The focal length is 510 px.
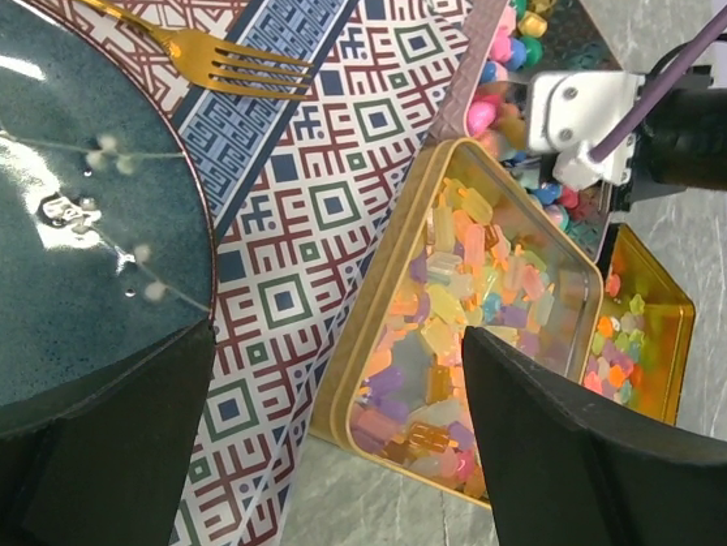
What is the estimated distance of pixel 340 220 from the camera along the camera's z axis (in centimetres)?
29.2

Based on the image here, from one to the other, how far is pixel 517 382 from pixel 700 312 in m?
0.664

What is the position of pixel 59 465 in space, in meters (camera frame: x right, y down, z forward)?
(-0.045, 0.028, 0.073)

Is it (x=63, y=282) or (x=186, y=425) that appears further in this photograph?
(x=63, y=282)

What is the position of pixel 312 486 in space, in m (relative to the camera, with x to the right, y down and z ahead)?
(-0.029, 0.120, 0.284)

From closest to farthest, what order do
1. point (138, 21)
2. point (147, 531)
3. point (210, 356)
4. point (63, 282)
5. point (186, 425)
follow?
1. point (147, 531)
2. point (186, 425)
3. point (210, 356)
4. point (63, 282)
5. point (138, 21)

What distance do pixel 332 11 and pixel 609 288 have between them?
0.345m

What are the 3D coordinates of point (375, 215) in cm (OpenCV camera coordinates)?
(0.7, -3.2, 29.0)

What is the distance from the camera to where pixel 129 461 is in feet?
0.313

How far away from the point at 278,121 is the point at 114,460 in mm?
216

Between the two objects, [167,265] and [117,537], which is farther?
[167,265]

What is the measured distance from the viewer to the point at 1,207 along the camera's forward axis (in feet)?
0.624

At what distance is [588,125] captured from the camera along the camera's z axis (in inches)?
9.92

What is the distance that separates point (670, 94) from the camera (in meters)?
0.281

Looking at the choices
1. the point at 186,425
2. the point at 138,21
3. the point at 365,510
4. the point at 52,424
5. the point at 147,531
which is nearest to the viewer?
the point at 52,424

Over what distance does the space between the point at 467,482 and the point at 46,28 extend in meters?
0.337

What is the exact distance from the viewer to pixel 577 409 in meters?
0.085

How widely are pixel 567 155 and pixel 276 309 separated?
0.168m

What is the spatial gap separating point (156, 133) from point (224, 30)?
0.263 feet

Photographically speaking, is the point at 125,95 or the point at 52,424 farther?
the point at 125,95

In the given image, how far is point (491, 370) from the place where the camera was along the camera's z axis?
11.8 cm

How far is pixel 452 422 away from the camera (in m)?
0.334

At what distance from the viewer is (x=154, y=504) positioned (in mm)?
108
